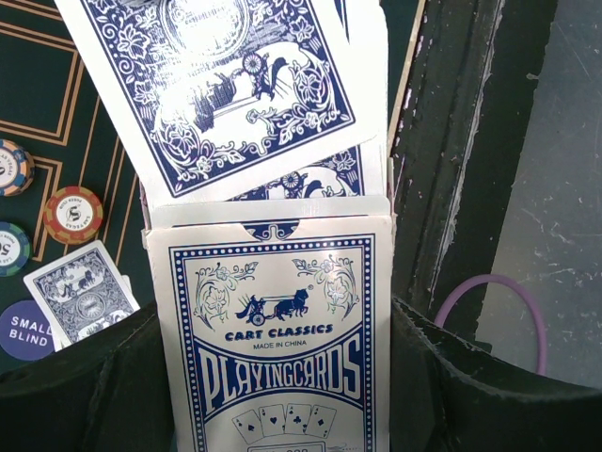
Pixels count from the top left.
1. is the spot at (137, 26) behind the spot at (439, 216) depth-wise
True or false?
false
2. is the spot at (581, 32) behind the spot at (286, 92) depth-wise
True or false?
true
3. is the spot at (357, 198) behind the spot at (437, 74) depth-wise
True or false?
false
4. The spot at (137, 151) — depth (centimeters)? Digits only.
10.1
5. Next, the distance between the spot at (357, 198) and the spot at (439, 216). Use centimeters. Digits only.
26.0
